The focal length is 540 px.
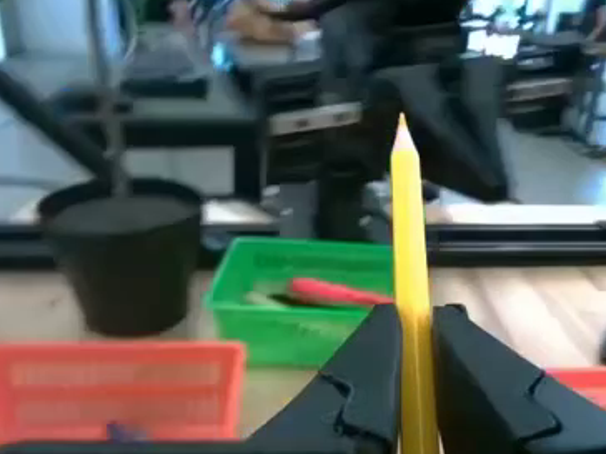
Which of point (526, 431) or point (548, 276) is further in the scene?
point (548, 276)

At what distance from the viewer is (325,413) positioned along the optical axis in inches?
2.50

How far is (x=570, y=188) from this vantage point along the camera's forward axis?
3241 mm

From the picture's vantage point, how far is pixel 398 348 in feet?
0.277

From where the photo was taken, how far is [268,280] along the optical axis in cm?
47.9

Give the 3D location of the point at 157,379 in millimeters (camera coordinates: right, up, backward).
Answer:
(-86, -92, -334)

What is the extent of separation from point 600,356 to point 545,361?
4.9 centimetres

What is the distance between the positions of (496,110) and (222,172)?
672 millimetres

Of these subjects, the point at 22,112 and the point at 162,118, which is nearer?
the point at 22,112

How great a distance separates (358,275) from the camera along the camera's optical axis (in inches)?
18.60

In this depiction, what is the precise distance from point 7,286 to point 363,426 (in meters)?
0.517

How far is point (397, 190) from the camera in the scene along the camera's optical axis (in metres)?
0.124

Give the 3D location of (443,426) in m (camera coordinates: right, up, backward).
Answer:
(0.024, -0.035, -0.091)

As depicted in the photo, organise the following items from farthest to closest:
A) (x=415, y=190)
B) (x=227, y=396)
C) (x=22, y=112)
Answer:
(x=22, y=112) → (x=227, y=396) → (x=415, y=190)

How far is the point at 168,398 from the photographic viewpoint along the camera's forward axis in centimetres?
33.7

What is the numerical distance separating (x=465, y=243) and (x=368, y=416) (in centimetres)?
53.2

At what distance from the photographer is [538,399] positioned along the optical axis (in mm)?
64

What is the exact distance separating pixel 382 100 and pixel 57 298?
0.353m

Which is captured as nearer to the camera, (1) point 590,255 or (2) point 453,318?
(2) point 453,318

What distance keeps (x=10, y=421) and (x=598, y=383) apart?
1.151 feet

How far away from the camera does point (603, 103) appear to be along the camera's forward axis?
13.494 feet

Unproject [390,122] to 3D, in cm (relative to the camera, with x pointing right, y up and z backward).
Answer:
(4.4, 5.3, -26.9)

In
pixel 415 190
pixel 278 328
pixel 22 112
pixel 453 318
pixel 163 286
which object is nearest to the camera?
pixel 453 318
